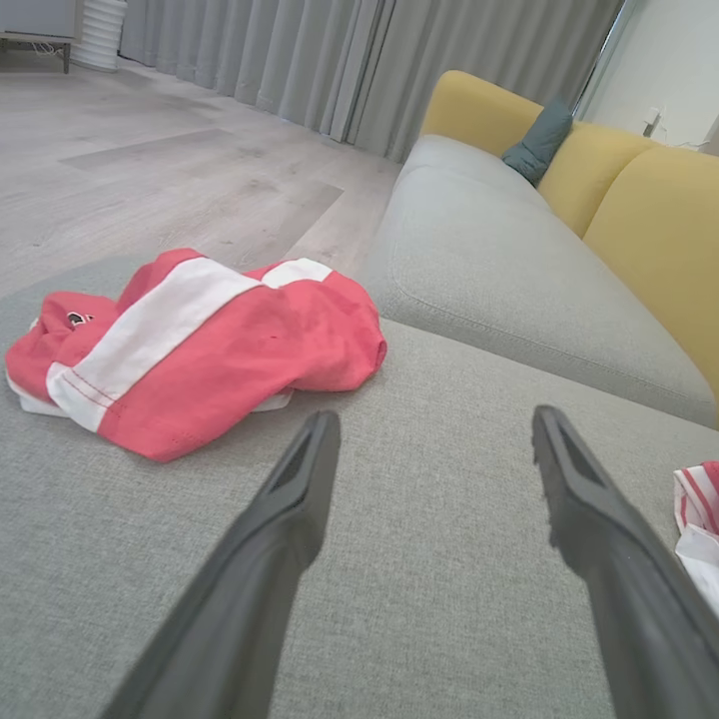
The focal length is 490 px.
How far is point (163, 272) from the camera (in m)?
0.265
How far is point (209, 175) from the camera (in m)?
1.783
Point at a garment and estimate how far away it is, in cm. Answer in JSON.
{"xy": [155, 365], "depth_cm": 24.6}
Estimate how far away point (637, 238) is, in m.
1.257
